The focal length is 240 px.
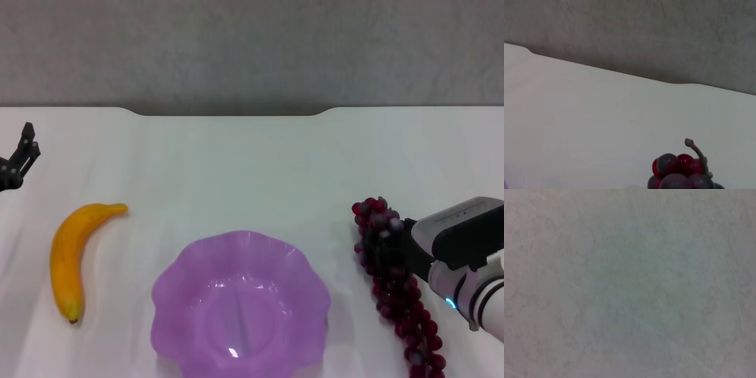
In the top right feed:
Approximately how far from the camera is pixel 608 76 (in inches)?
18.57

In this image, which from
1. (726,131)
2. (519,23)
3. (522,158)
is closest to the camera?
(522,158)

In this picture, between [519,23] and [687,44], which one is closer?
[687,44]

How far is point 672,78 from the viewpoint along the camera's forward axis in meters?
0.478

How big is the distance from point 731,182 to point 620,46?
0.319m

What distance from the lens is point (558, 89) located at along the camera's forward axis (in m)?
0.426

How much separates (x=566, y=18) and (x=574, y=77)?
0.442 feet

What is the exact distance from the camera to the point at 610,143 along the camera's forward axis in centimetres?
32.8

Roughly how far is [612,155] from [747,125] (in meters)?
0.211

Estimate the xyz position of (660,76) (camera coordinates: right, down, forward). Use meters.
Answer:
(0.058, -0.038, 0.485)

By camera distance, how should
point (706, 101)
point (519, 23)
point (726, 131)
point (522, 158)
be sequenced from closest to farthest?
point (522, 158) → point (726, 131) → point (706, 101) → point (519, 23)

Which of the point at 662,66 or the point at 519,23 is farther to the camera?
the point at 519,23

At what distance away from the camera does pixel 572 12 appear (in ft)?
1.608

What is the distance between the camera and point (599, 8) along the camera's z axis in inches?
18.37

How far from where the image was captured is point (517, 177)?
0.278 m

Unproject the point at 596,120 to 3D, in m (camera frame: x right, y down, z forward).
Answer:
(-0.056, 0.039, 0.365)

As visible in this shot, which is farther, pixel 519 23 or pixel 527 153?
pixel 519 23

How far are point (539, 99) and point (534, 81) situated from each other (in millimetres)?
61

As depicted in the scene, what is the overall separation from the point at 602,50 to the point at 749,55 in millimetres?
280

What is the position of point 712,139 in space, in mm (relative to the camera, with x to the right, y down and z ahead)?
(113, 64, 341)

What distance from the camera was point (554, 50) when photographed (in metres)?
0.546

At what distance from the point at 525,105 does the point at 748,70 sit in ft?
1.239

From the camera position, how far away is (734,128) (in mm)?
362
